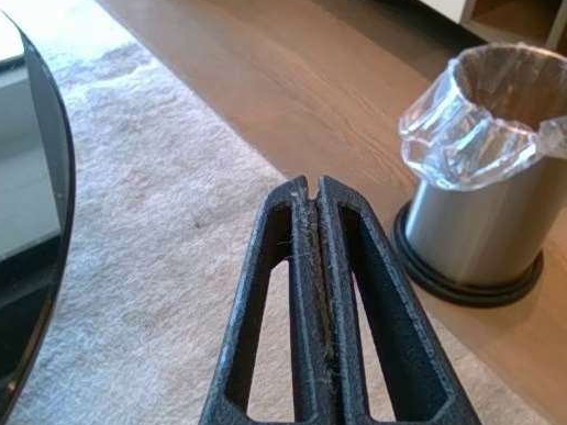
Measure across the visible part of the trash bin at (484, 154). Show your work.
Physical size ≈ 23.0 cm
Edges: (407, 111), (564, 198)
Apparent size = √((564 - 407)² + (198 - 111)²) = 179 px
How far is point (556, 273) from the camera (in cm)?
110.0
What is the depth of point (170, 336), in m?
0.980
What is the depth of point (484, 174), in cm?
79.7
